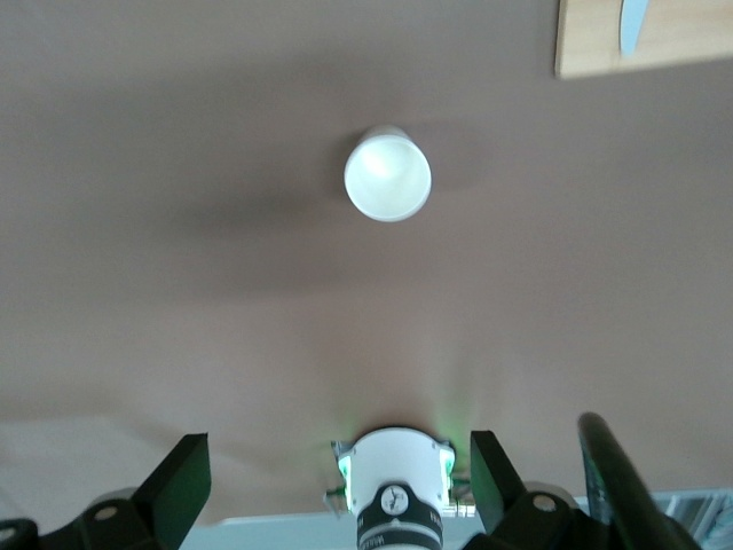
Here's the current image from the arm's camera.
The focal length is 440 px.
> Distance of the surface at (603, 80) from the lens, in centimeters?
roughly 42.1 cm
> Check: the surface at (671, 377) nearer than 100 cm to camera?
yep
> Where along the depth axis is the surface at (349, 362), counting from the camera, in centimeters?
roughly 61.5 cm
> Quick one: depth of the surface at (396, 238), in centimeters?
roughly 51.3 cm
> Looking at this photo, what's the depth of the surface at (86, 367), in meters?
roughly 0.620 m
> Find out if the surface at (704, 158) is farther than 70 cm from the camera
nope
